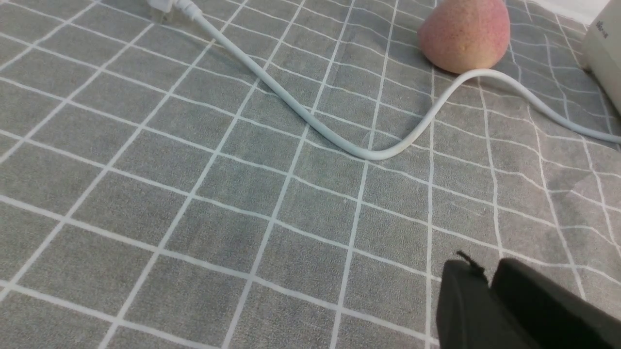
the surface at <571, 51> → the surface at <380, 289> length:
45 cm
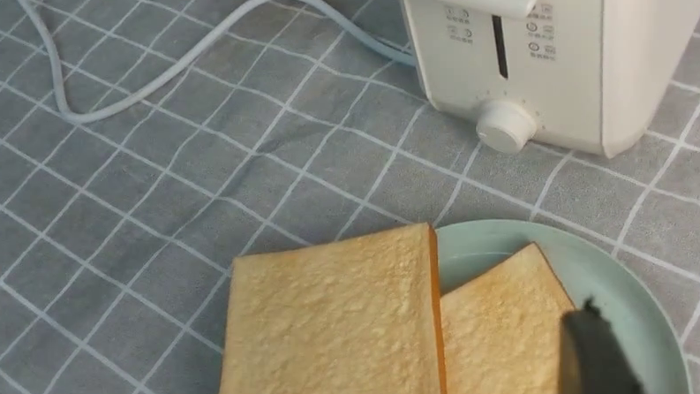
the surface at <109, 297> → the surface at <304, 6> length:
26 cm
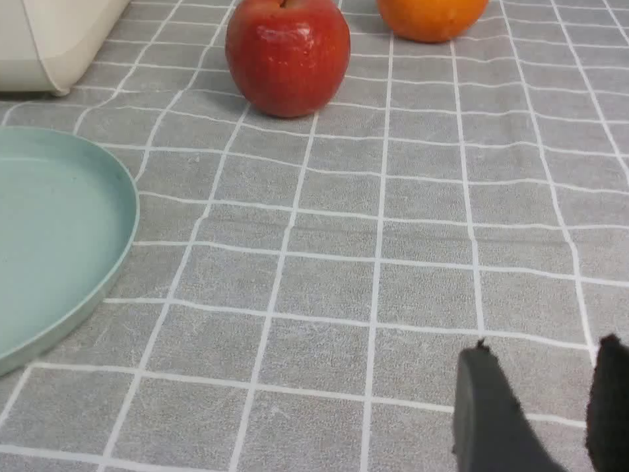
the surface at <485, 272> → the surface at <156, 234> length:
17 cm
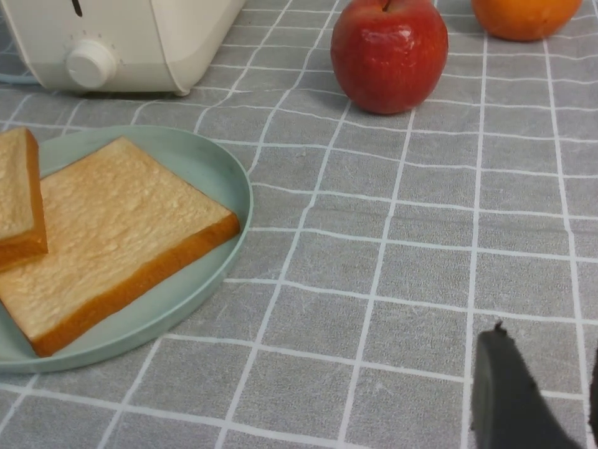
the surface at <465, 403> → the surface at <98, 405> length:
16 cm
